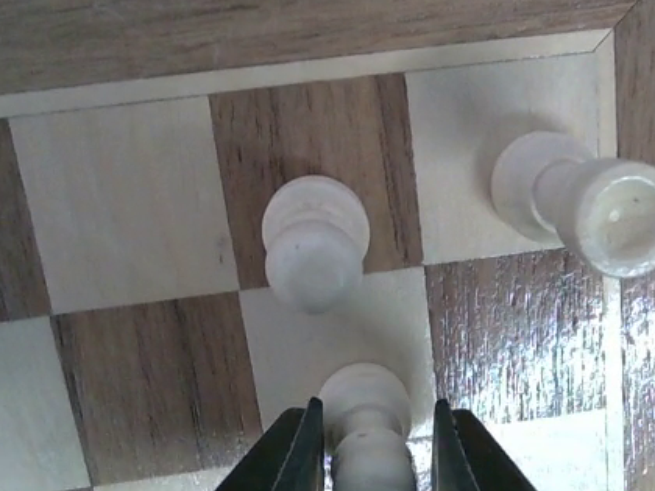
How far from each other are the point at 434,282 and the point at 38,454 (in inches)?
2.79

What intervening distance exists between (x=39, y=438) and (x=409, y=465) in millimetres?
62

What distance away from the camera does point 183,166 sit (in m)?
0.094

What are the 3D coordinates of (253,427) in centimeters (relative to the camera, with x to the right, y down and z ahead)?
(-1.2, 3.0, 10.4)

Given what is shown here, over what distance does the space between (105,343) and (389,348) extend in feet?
0.149

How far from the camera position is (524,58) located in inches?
3.56

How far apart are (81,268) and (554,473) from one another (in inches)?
3.44

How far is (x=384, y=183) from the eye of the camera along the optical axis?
9.5 centimetres

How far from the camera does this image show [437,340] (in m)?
0.101

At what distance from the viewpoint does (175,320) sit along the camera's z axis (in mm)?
100

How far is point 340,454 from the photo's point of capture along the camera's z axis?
84mm

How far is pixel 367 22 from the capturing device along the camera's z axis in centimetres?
8.9

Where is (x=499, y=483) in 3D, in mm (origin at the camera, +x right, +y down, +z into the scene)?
(19, 26, 65)

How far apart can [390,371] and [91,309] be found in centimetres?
4.9

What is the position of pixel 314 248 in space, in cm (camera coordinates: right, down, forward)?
(-0.1, 0.0, 7.0)

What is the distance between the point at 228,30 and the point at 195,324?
46 millimetres

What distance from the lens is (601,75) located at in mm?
91

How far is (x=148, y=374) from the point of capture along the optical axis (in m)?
0.102
